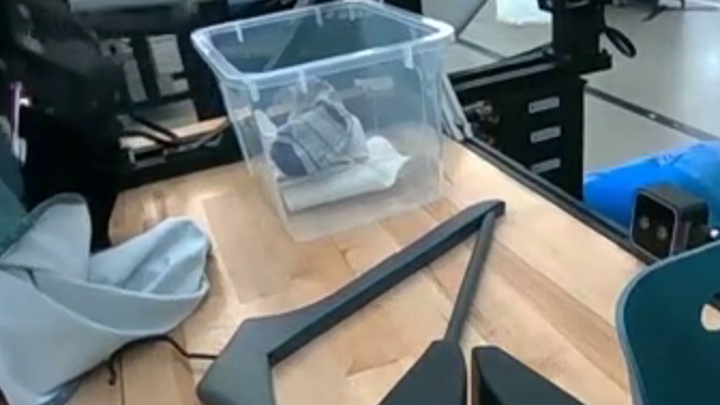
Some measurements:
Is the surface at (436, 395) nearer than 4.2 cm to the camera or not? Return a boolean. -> false
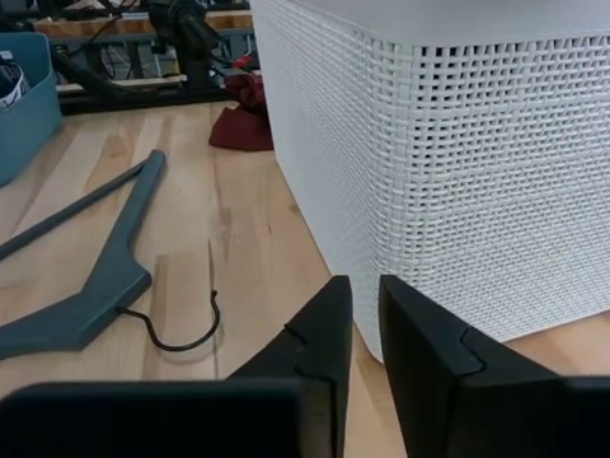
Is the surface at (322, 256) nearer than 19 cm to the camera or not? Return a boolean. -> false
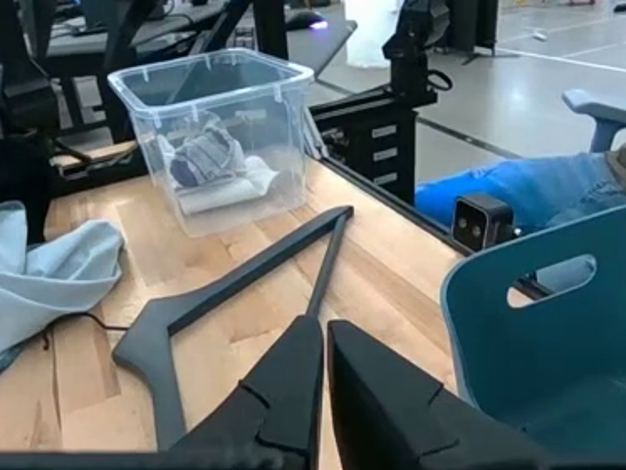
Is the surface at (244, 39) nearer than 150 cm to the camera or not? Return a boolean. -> true
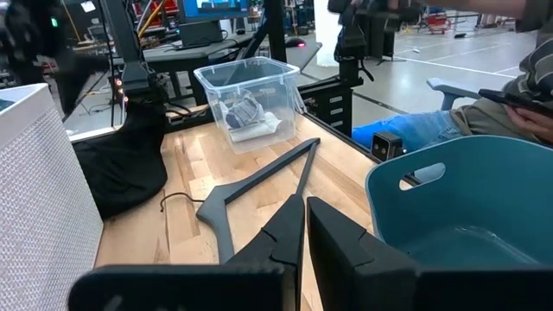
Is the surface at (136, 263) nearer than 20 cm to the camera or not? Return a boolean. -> false
